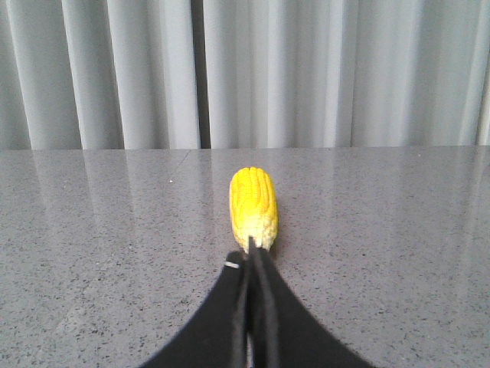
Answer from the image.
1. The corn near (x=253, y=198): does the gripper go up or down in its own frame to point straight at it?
Down.
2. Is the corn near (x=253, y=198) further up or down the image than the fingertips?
Up.
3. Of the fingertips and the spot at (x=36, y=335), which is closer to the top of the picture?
The fingertips.
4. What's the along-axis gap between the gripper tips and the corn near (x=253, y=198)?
Approx. 24 centimeters.
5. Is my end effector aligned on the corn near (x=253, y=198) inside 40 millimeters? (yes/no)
No
